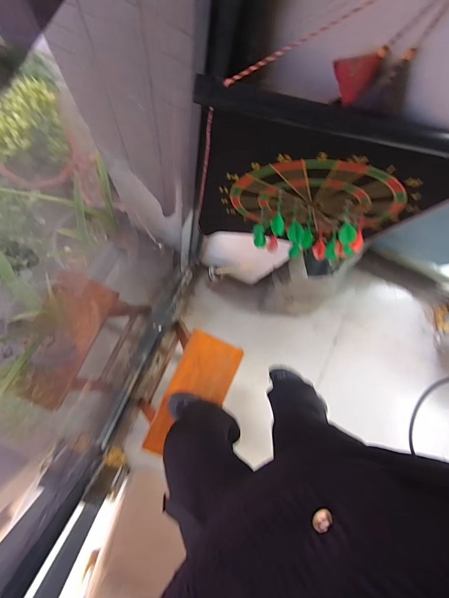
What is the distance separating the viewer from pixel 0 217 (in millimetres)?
1093

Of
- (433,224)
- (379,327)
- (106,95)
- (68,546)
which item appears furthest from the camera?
(379,327)

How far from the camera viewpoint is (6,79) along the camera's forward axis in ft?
4.17

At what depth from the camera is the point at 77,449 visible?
1.32 metres

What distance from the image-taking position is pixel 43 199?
4.073ft

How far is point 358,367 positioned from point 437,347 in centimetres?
46.7

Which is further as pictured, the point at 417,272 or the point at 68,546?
the point at 417,272

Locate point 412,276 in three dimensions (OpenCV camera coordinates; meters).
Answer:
(1.045, -0.124, 1.743)

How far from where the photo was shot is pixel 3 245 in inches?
42.77

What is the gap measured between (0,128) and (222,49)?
121.4 cm

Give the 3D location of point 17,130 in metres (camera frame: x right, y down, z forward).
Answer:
(-0.761, -0.618, 1.155)

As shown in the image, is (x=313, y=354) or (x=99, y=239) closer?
(x=99, y=239)

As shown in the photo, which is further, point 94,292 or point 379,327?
point 379,327

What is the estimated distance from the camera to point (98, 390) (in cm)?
139.8

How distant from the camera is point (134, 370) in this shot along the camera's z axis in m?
1.45

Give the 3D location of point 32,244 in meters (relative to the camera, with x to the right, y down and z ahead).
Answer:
(-0.706, -0.201, 1.154)

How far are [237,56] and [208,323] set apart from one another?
130.7cm

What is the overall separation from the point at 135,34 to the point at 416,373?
6.095 ft

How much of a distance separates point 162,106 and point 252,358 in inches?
48.99

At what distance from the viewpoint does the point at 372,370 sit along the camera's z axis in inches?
65.53

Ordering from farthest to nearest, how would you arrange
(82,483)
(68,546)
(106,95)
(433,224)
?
(433,224)
(82,483)
(68,546)
(106,95)

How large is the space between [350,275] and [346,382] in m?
0.56

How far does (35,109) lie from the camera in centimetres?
119.1
